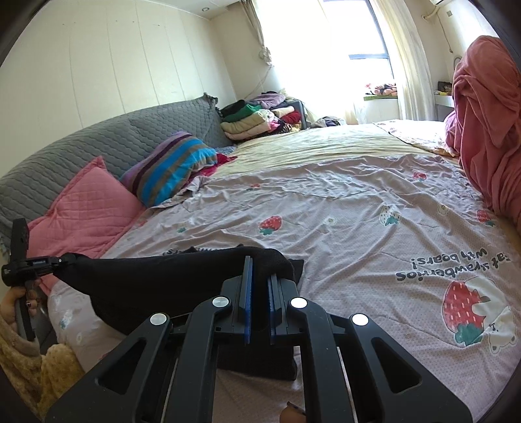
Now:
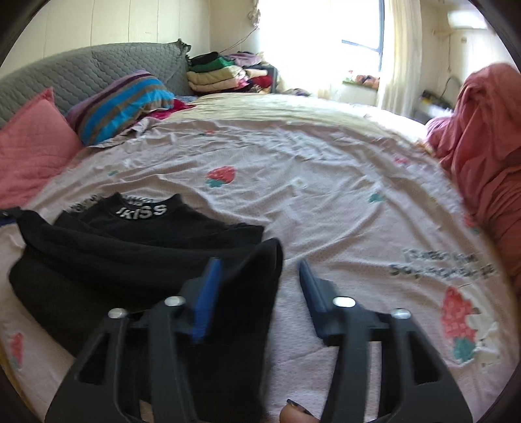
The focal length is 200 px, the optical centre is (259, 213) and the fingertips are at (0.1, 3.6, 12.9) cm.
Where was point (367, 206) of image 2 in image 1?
[383, 229]
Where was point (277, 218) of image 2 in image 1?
[313, 252]
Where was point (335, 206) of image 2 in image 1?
[357, 235]
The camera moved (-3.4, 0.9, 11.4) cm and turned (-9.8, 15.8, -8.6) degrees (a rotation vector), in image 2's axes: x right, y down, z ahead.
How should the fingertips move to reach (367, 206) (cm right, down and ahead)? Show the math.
Match in image 1: (383, 229)
Lens distortion: too large to triangulate
Depth: about 29.8 cm
Right of the camera: about 18.0 cm
Down from the camera: about -1.2 cm
Offset = (right, down, depth) - fingertips = (18.0, -1.2, 29.8) - (0.1, 3.6, 12.9) = (17.9, -4.8, 16.9) cm
Would closing now pinch that exact spot? no
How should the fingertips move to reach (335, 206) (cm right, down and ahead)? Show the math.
Match in image 1: (357, 235)
Lens distortion: too large to triangulate
Depth: about 30.3 cm
Right of the camera: about 12.1 cm
Down from the camera: about -1.1 cm
Offset = (right, down, depth) - fingertips = (12.1, -1.1, 30.3) - (0.1, 3.6, 12.9) = (12.0, -4.7, 17.4) cm
Would closing now pinch that exact spot? no
